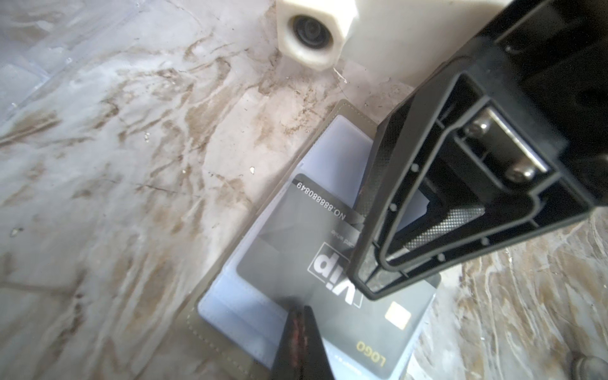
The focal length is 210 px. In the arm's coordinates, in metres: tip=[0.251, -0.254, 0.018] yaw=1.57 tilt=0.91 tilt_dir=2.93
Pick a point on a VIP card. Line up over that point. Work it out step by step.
VIP card: at (296, 250)
Where the gripper would land: (295, 317)
Error right in the image ~ -0.003 m
Error up in the image ~ 0.027 m
Image right, in the arm's axes = (cos(yaw), sin(yaw)) = (cos(1.57), sin(1.57)) = (0.001, 1.000)
Image up, in the arm's axes = (-sin(yaw), cos(yaw)) = (-1.000, 0.001)
Move = error right * image right + error up * image up = -0.003 * (0.001, 1.000) + 0.027 * (-1.000, 0.001) = (-0.027, -0.003) m
Target = tip + move = (0.251, -0.254) + (-0.027, -0.003) = (0.224, -0.257) m
Distance to move = sqrt((-0.027)**2 + (-0.003)**2) = 0.027 m
Lined up before moving (within 0.02 m)? 0.027 >= 0.02, so no
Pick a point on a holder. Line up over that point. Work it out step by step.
Holder: at (230, 315)
Where the gripper would land: (295, 317)
Error right in the image ~ -0.031 m
Error up in the image ~ 0.002 m
Image right, in the arm's axes = (cos(yaw), sin(yaw)) = (cos(1.57), sin(1.57)) = (0.001, 1.000)
Image up, in the arm's axes = (-sin(yaw), cos(yaw)) = (-1.000, 0.001)
Move = error right * image right + error up * image up = -0.031 * (0.001, 1.000) + 0.002 * (-1.000, 0.001) = (-0.002, -0.031) m
Target = tip + move = (0.251, -0.254) + (-0.002, -0.031) = (0.249, -0.285) m
Distance to move = sqrt((-0.002)**2 + (-0.031)**2) = 0.031 m
Lined up before moving (within 0.02 m)? 0.031 >= 0.02, so no
